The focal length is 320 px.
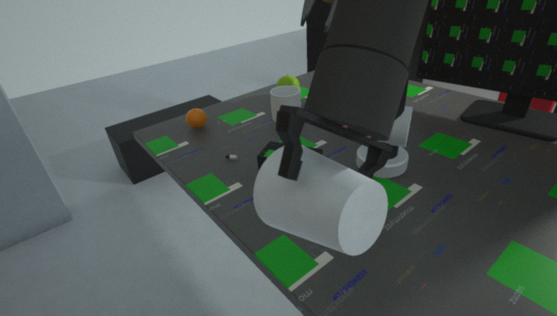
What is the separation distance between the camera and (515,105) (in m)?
0.853

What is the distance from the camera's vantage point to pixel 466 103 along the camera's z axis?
0.976m

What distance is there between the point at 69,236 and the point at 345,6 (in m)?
2.095

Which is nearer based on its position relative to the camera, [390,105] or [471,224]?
[390,105]

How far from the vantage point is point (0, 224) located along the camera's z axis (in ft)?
5.615

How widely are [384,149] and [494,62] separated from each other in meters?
0.747

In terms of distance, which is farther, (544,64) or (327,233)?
(544,64)

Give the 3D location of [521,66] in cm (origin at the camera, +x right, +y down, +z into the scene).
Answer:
(61.3, -23.2, 80.0)

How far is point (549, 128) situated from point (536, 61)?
0.170m

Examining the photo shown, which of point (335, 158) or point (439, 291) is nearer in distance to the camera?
point (439, 291)

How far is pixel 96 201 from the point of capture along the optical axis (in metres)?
2.090

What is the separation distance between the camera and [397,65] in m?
0.244

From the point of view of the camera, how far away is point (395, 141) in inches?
25.30

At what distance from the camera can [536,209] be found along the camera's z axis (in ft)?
1.896

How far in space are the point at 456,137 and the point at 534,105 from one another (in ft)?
4.396

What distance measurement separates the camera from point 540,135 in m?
0.773

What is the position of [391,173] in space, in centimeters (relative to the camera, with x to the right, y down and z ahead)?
(24.1, 3.3, 67.5)
